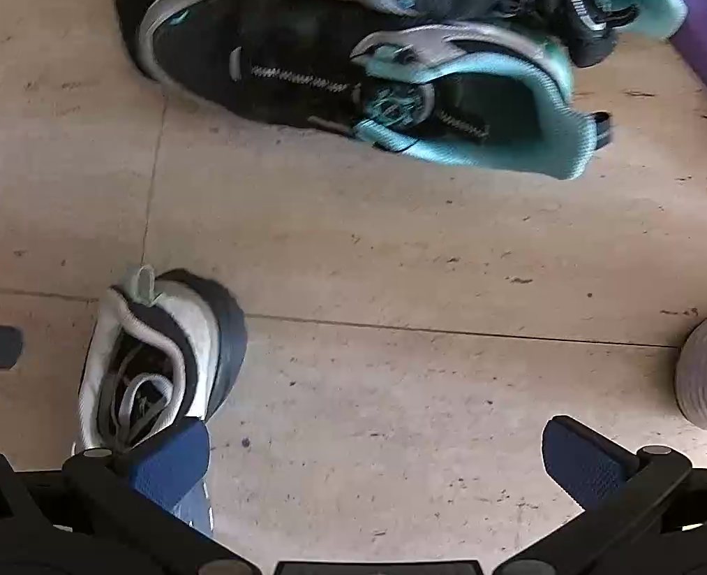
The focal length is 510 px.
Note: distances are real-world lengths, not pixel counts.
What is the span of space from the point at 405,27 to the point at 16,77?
0.380m

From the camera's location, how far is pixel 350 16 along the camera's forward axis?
9.44 inches

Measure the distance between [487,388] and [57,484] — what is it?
30.4 cm

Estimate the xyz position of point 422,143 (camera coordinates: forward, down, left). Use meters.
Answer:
(0.264, -0.076, -0.036)

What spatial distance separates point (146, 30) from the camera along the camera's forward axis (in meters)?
0.258

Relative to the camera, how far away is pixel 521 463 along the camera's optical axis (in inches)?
13.24

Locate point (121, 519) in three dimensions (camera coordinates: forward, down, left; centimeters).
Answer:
(6.6, 3.4, 3.5)

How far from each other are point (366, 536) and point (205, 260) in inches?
9.00

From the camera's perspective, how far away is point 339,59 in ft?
0.808

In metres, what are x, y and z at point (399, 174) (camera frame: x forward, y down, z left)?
(0.351, -0.078, -0.032)

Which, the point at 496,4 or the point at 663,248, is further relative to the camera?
the point at 663,248

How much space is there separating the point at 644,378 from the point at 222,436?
311 millimetres

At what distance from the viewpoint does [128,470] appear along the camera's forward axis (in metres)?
0.088

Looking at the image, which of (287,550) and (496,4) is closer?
(496,4)

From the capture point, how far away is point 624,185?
34.0cm

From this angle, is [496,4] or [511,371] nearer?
[496,4]

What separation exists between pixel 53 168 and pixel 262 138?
185mm

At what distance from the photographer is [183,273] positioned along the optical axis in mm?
335

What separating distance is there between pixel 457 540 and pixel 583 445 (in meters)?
0.280

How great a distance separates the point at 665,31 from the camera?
0.992 feet

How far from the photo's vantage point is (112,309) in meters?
0.269
